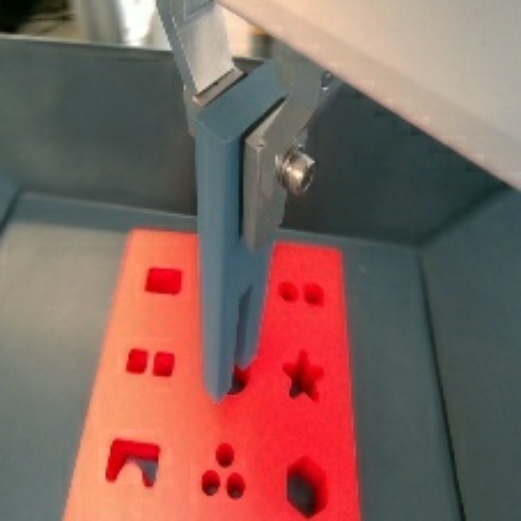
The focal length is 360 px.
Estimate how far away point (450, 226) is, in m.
0.42
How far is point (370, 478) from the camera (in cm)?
33.5
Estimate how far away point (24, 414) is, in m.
0.36
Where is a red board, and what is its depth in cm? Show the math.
Location: (265, 476)
Edges: (94, 385), (352, 414)
Size in pixels = √((352 - 94)² + (414 - 385)²) = 260 px
Real size ≈ 22.9 cm
Distance from the camera = focal length · real size / size in pixels = 360 · 22.9 / 260 = 31.7 cm
